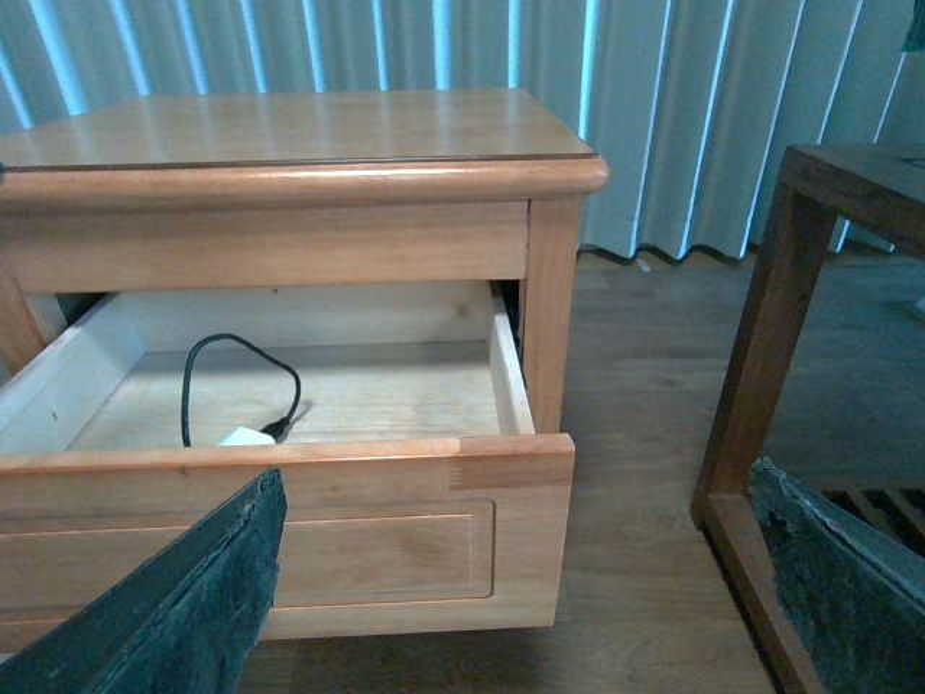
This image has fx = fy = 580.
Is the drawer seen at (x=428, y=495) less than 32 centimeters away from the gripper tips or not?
Yep
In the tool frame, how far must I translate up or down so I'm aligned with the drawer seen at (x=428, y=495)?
Down by 13.4 centimeters
